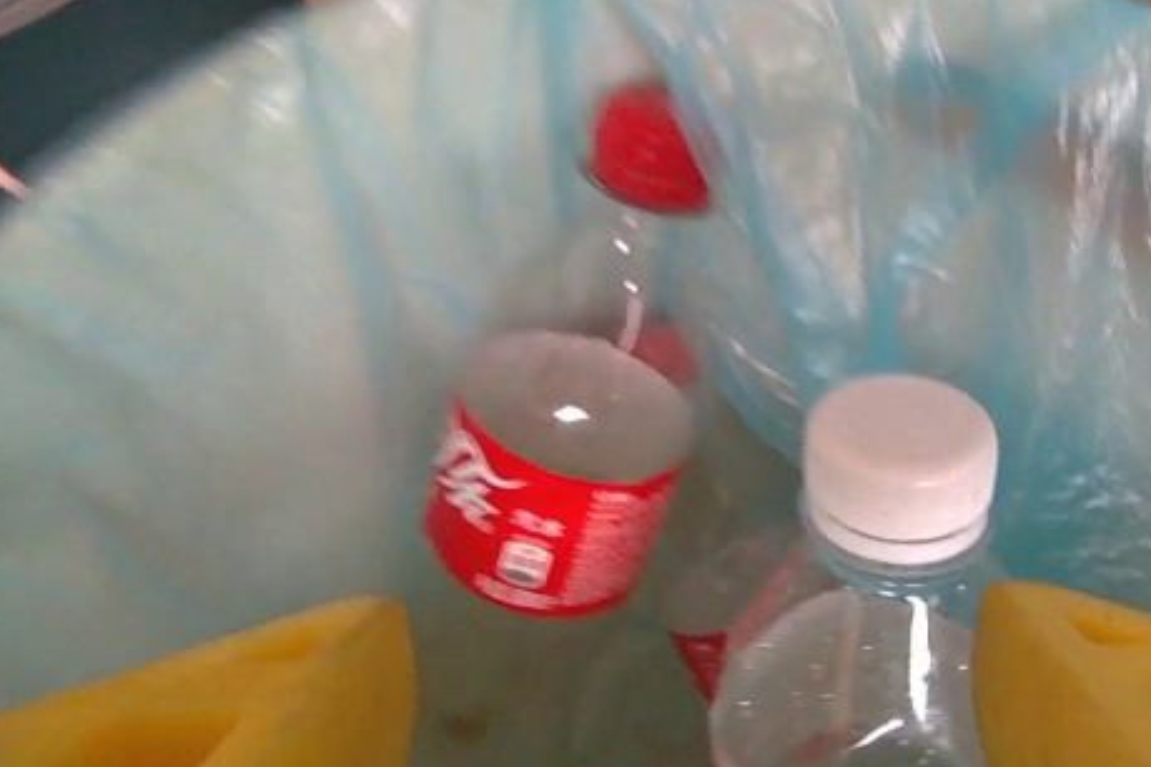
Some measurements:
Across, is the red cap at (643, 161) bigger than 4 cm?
No.
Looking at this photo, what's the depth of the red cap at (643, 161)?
21.0 cm.
